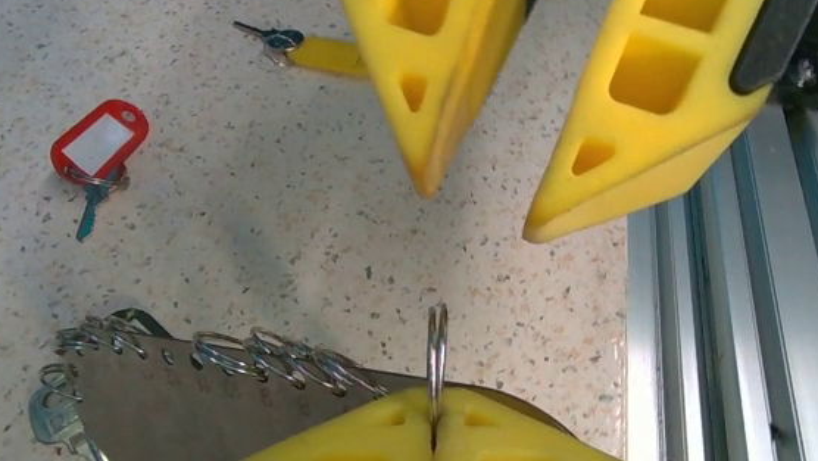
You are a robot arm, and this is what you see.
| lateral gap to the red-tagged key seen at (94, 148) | 138 mm to the left |
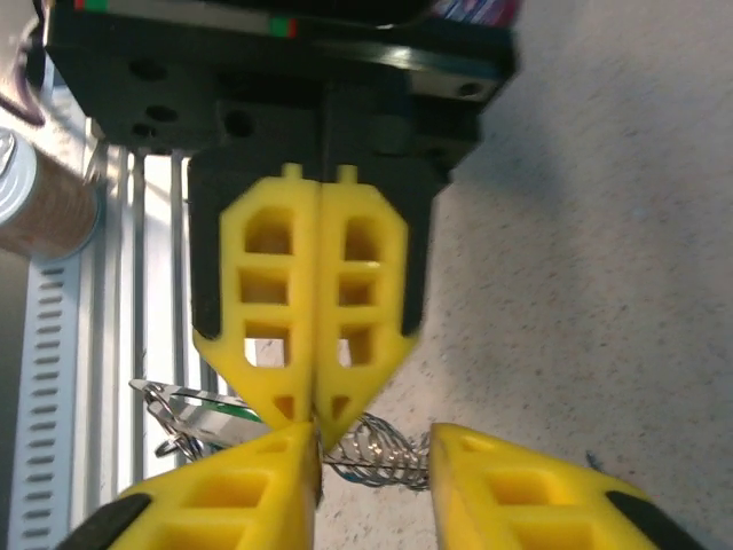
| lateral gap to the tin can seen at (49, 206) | 210 mm to the left |
